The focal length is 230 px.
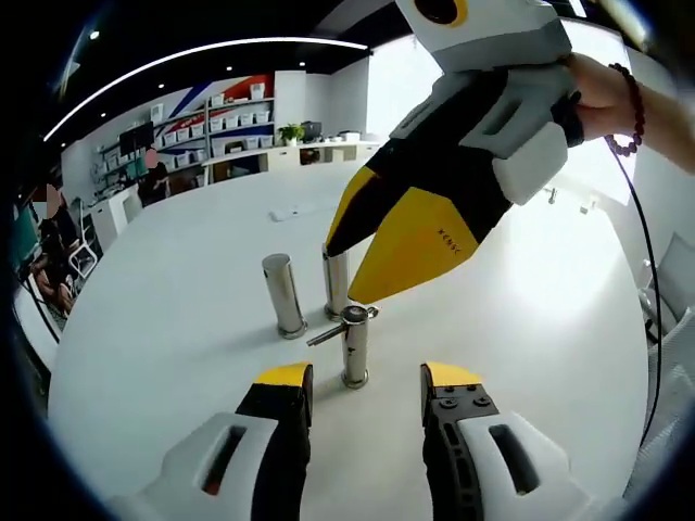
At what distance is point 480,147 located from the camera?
6.2 cm

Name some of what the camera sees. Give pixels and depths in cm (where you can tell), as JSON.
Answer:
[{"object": "bare pin", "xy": [282, 294], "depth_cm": 15.2}, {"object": "cotter pin", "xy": [325, 332]}]

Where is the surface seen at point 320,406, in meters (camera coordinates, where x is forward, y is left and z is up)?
(0.125, 0.026, -0.091)

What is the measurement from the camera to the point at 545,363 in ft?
0.456

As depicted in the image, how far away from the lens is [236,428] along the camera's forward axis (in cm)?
5.1

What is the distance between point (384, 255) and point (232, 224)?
0.388 m

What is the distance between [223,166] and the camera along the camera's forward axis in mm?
3762

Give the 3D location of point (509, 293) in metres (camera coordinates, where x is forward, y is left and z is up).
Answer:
(0.221, -0.168, -0.033)

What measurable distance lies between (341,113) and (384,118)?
1.539 m

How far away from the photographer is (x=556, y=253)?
31.3cm

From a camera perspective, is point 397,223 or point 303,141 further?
point 303,141

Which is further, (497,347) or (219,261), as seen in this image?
(219,261)

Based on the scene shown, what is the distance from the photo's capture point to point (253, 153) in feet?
8.233

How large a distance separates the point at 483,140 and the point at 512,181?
17 mm

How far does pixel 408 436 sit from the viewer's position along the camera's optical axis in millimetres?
107

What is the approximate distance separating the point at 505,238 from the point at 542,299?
16.8 centimetres

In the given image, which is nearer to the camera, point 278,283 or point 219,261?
point 278,283

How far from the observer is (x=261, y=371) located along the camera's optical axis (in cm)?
14.3
